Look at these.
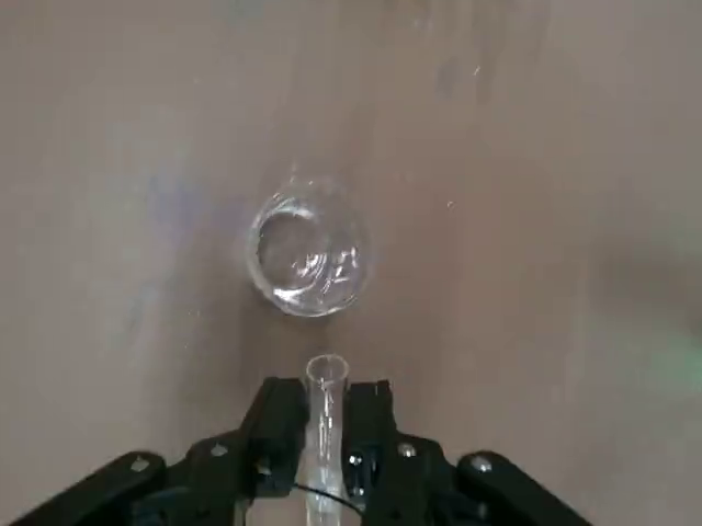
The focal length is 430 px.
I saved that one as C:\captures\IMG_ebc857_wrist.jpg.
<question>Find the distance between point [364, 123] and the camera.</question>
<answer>about 35.8 centimetres</answer>
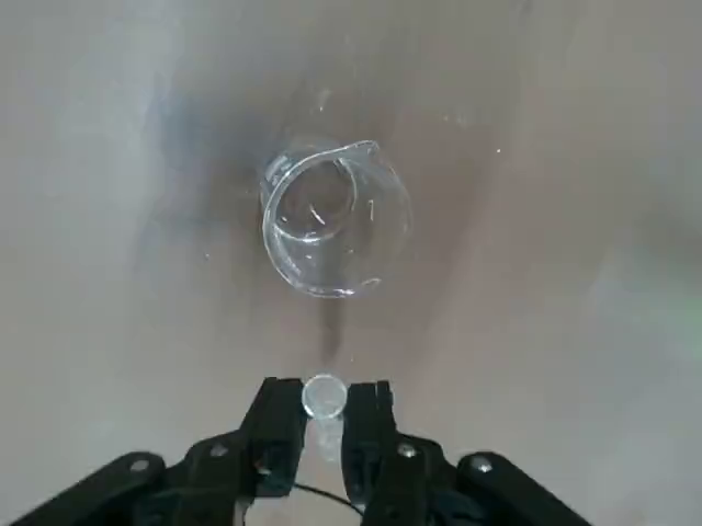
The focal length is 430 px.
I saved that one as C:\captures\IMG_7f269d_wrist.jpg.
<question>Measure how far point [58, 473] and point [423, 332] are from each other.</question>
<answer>about 30.8 centimetres</answer>
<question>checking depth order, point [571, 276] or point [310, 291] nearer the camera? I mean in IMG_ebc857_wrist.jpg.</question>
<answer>point [310, 291]</answer>
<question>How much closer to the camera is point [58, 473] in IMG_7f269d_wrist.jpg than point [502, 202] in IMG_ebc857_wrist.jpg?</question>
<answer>8.1 centimetres</answer>
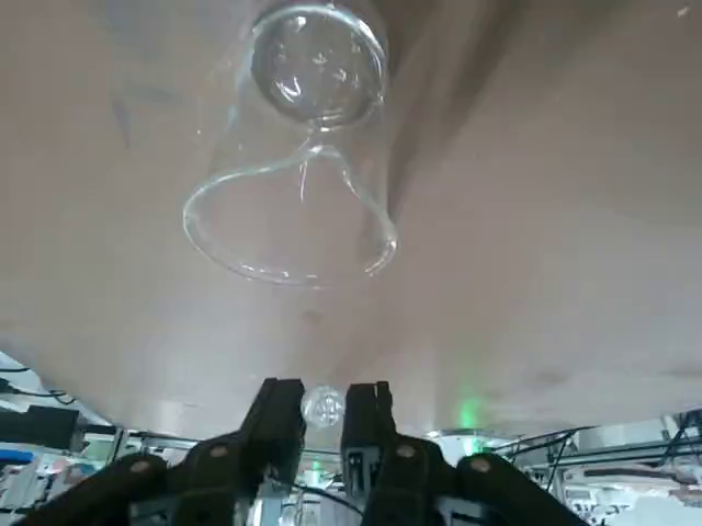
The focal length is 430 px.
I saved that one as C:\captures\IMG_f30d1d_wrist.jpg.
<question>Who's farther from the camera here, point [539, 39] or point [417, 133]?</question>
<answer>point [417, 133]</answer>
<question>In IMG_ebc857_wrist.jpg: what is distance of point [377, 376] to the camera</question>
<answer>about 36.7 centimetres</answer>
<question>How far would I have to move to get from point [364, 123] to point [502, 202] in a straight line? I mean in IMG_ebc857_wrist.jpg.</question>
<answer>about 15.4 centimetres</answer>
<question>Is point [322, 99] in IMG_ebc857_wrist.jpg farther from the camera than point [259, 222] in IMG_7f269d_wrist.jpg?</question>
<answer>yes</answer>
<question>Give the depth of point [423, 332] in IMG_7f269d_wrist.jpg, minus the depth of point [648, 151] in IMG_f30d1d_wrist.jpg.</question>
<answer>13.7 centimetres</answer>
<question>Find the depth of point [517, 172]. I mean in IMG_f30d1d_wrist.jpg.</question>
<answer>about 25.4 centimetres</answer>
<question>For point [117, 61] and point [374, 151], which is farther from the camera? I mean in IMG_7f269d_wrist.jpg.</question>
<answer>point [374, 151]</answer>
